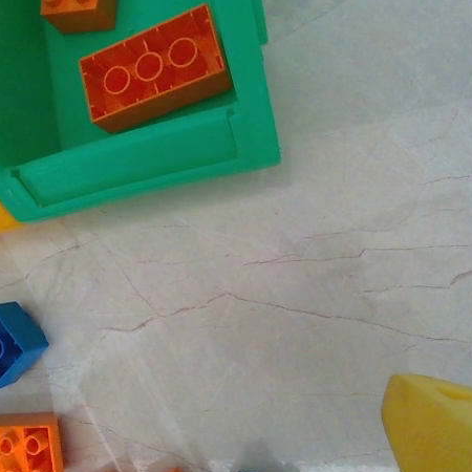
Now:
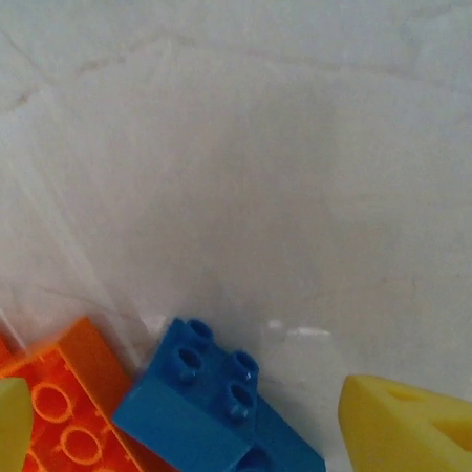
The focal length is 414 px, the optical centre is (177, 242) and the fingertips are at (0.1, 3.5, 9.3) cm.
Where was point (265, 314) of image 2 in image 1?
[299, 469]
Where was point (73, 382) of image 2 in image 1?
out of view
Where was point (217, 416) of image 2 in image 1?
out of view
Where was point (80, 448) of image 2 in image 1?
out of view
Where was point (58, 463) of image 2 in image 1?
out of view
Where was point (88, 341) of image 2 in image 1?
out of view
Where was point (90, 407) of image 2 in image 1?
out of view
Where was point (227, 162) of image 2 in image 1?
[268, 368]
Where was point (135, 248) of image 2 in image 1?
[210, 420]
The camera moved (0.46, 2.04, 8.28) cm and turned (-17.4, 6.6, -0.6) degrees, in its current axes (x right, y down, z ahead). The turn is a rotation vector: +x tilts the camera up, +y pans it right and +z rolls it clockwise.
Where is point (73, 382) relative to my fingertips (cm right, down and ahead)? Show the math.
Same point in image 1: out of view, so can't triangulate
Depth ≈ 12.1 cm
Right of the camera = (x − centre x) × depth ÷ focal length = (73 − 177) × 12.1 ÷ 414 = -3.0 cm
Down from the camera = (y − centre y) × depth ÷ focal length = (382 − 242) × 12.1 ÷ 414 = 4.1 cm
Offset = (right, down, depth) − fingertips = (-3.0, 4.1, 12.1) − (0.1, 3.5, 9.3) = (-3.1, 0.6, 2.8) cm
Would the fingertips close on that exact spot? no
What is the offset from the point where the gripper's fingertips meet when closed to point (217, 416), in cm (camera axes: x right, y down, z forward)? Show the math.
Same point in image 1: out of view, so can't triangulate
Depth ≈ 10.0 cm
Right of the camera = (x − centre x) × depth ÷ focal length = (217 − 177) × 10.0 ÷ 414 = 1.0 cm
Down from the camera = (y − centre y) × depth ÷ focal length = (416 − 242) × 10.0 ÷ 414 = 4.2 cm
Offset = (right, down, depth) − fingertips = (1.0, 4.2, 10.0) − (0.1, 3.5, 9.3) = (0.9, 0.7, 0.7) cm
Would the fingertips close on that exact spot? yes
